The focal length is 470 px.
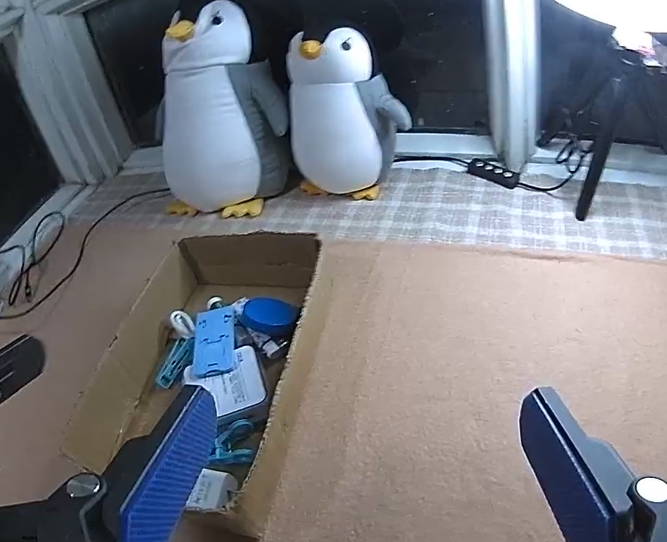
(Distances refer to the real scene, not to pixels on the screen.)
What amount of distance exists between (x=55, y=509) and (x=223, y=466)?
287mm

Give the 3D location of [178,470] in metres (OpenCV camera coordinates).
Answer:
(-0.035, 0.044, 0.093)

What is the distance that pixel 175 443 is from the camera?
95 millimetres

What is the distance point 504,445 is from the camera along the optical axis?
30.6cm

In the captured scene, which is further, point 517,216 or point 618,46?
point 517,216

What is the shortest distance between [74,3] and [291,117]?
43.6 cm

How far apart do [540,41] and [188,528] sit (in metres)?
0.595

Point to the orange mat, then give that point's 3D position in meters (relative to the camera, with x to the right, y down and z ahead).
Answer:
[514, 348], at (0.150, 0.065, 0.363)

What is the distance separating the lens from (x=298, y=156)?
1.840 feet

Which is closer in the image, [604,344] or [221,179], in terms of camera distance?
[604,344]

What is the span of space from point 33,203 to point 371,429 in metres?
0.736

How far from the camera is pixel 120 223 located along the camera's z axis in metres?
0.660

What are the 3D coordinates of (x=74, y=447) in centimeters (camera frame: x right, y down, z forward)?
(-21.3, 14.2, 31.8)

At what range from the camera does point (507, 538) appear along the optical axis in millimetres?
255

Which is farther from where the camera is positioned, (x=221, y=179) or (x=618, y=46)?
(x=221, y=179)

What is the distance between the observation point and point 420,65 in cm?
55.1

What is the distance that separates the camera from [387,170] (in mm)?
558

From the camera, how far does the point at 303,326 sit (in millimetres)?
355
